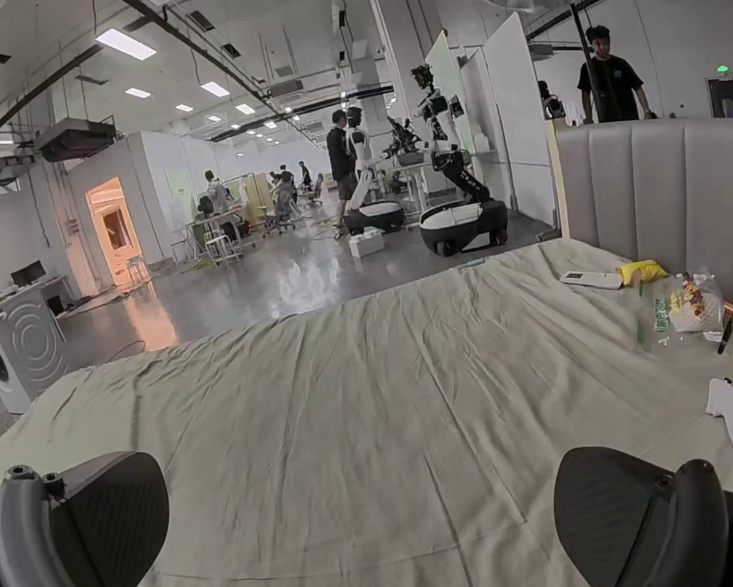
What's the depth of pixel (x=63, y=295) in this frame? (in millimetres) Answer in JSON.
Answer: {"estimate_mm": 5290}
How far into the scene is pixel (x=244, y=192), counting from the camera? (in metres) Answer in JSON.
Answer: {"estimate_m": 6.536}
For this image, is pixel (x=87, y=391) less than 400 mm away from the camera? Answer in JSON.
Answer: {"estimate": false}
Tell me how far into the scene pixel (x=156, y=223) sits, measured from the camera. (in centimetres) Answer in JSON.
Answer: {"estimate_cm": 613.1}
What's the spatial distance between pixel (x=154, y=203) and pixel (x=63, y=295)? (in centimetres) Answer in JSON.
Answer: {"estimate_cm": 273.0}
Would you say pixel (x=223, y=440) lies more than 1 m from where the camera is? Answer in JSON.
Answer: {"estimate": false}
